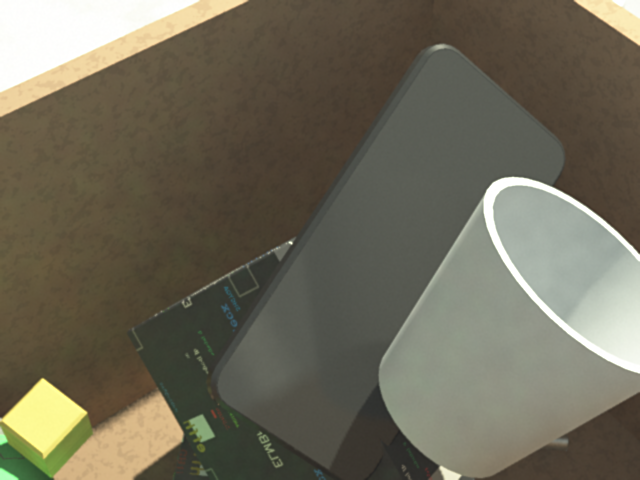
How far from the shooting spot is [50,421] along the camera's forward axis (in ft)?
1.410

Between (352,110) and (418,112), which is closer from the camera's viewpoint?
(418,112)

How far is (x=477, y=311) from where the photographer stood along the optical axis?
323 mm

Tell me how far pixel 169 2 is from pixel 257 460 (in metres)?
0.444

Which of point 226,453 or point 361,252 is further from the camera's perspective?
point 226,453

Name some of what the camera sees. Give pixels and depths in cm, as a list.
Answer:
- cup (503, 345): 31.9 cm
- phone (374, 262): 38.8 cm

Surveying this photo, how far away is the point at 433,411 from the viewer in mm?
345

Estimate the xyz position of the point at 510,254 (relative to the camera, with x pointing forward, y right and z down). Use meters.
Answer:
(0.377, 0.067, 0.005)

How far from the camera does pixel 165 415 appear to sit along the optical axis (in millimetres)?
558

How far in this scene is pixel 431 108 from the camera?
0.392 metres

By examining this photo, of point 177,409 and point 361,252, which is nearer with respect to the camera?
point 361,252

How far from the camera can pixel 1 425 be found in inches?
16.90

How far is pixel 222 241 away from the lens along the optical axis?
1.716 ft

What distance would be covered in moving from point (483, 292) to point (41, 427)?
20.1 centimetres

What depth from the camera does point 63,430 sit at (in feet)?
1.405

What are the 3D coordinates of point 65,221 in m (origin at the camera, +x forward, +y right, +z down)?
(0.446, -0.105, -0.008)

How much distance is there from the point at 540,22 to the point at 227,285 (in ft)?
0.566

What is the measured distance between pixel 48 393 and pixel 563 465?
10.15 inches
